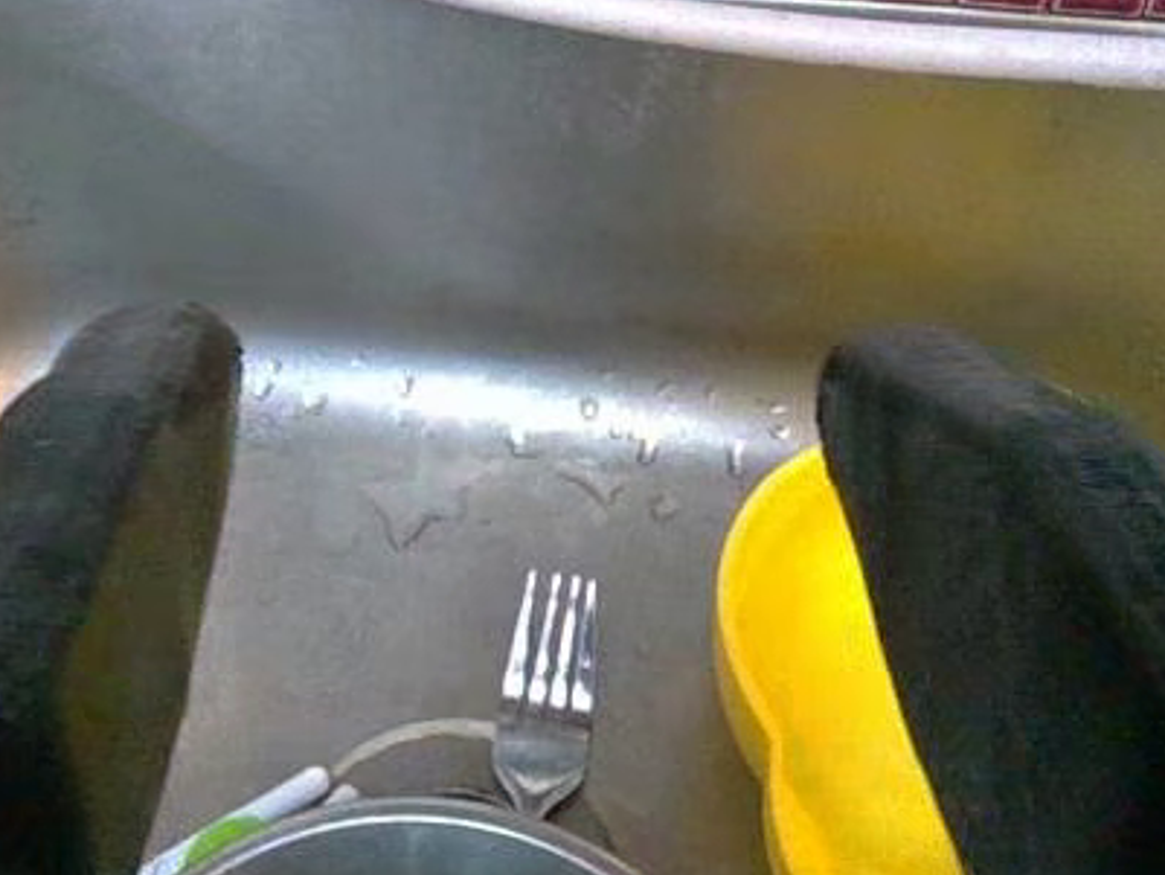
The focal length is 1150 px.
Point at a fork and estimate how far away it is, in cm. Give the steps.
Location: (544, 687)
Edges: (500, 684), (595, 699)
Span in pixels = sqrt((595 - 500)**2 + (699 - 684)**2) = 96 px
True span ~ 2.5 cm
Distance from the camera = focal length * true span / span in pixels = 1150 * 2.5 / 96 = 29.9 cm
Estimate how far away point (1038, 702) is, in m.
0.07
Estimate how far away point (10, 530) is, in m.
0.06
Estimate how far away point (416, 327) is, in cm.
33.6
